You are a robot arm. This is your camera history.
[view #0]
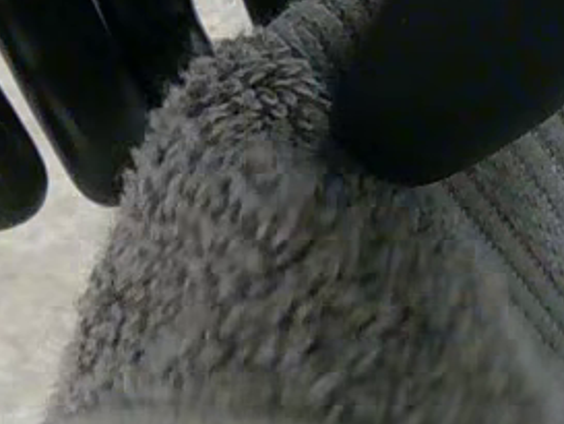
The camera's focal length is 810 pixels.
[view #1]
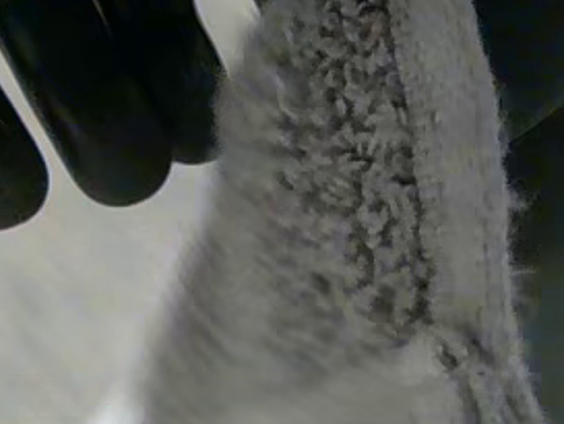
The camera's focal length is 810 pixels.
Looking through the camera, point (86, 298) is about five hundred sixty-one millimetres away.
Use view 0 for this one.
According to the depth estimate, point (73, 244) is six hundred ninety-five millimetres from the camera.
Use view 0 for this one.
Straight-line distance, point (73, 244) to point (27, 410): one hundred forty-six millimetres.
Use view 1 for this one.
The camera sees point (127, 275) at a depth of five hundred seventy-five millimetres.
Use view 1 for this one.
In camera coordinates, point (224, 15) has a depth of six hundred seventeen millimetres.
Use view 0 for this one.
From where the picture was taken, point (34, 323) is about six hundred seventy-nine millimetres away.
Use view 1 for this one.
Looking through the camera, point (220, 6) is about six hundred sixteen millimetres away.
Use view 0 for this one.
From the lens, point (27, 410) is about six hundred seventy-three millimetres away.
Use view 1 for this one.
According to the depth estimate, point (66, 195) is five hundred sixty millimetres from the camera.
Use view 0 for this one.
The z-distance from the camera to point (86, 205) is seven hundred one millimetres.
